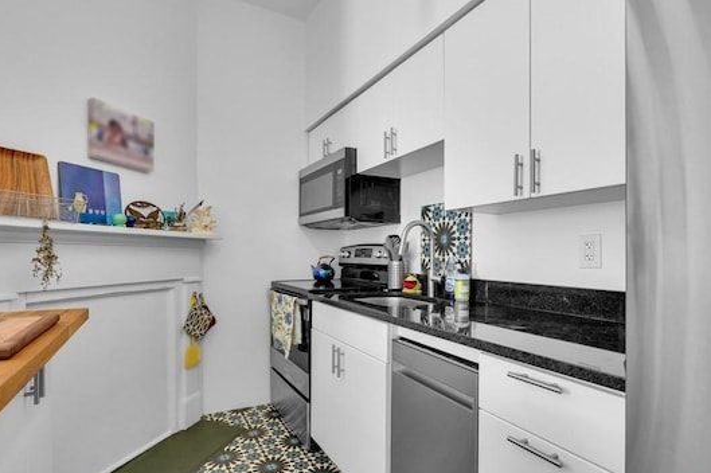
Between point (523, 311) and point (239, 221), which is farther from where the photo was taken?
point (239, 221)

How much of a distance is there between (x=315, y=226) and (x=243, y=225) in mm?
547

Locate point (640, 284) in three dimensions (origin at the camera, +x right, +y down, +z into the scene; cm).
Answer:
(44, 8, 58)

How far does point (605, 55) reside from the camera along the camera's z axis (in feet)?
3.52

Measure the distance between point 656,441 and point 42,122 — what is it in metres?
2.44

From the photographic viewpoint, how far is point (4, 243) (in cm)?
152

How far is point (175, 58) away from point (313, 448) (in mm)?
2632

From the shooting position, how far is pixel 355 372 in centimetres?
169

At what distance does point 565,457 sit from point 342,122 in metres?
2.23

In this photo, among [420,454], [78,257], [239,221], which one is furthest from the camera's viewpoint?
[239,221]

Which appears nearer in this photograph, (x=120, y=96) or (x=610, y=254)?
(x=610, y=254)

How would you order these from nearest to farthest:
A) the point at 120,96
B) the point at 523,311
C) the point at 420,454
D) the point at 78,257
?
the point at 420,454 → the point at 523,311 → the point at 78,257 → the point at 120,96

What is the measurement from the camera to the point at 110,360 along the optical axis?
203 cm

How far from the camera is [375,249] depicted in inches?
103

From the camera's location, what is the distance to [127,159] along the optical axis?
2202 mm

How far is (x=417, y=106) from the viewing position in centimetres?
185

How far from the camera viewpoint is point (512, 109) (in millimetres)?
1350

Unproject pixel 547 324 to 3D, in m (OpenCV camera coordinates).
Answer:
(0.65, 0.30, 1.24)

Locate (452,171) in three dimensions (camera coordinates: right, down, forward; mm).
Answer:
(413, -273, 1608)

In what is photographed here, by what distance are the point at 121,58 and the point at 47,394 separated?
190cm

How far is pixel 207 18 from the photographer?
9.20ft

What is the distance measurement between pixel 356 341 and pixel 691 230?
4.41ft

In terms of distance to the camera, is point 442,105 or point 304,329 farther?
point 304,329
